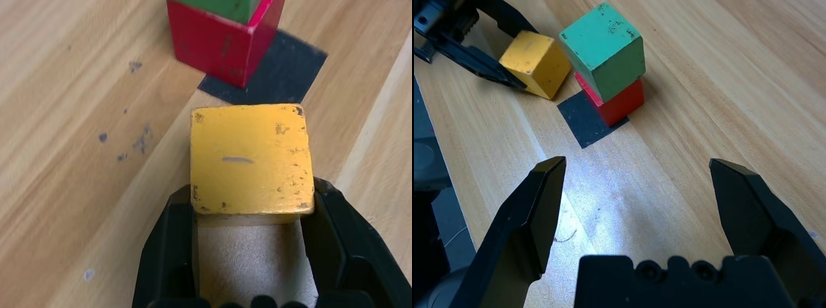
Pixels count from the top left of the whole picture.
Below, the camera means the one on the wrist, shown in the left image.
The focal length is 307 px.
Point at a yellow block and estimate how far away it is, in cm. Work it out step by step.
Position in the image: (252, 162)
Edge pixels: (191, 167), (310, 163)
Size in the image = sqrt((310 - 191)^2 + (167 - 163)^2) = 119 px
Actual size: about 4.3 cm
Depth = focal length * actual size / size in the image = 307 * 4.3 / 119 = 11.1 cm
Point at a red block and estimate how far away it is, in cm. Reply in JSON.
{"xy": [221, 38], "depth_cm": 13.1}
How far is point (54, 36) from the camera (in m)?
0.162
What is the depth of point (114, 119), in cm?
14.9
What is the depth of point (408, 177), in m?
0.133
